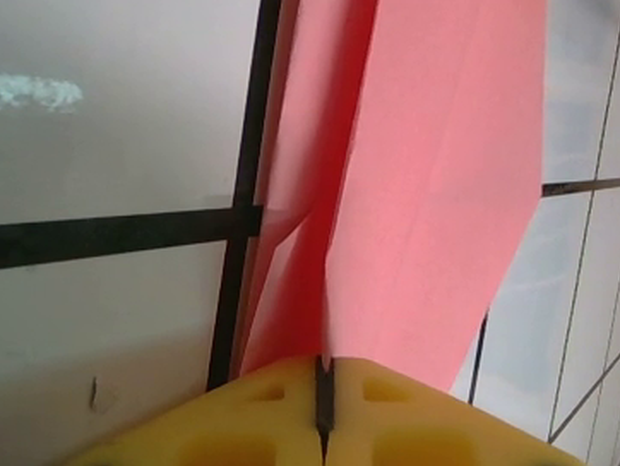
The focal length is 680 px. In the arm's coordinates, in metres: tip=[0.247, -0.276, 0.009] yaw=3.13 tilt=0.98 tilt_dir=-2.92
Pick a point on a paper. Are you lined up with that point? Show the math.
Paper: pixel (447, 72)
Spot straight below the gripper: (289, 376)
Gap right in the image ≈ 0.044 m
Gap up in the image ≈ 0.039 m
Image right, in the arm's axes = (cos(yaw), sin(yaw)) = (cos(3.13), sin(3.13)) = (-1.000, 0.012)
Image up, in the arm's axes = (-sin(yaw), cos(yaw)) = (-0.012, -1.000)
Move = gap right * image right + gap up * image up = 0.044 * (-1.000, 0.012) + 0.039 * (-0.012, -1.000) = (-0.044, -0.038) m
Goal = tip + move = (0.247, -0.276) + (-0.044, -0.038) = (0.203, -0.314) m
Distance to move = sqrt((-0.044)^2 + (-0.038)^2) = 0.058 m
Lined up (within 0.02 m)? 0.058 >= 0.02, so no
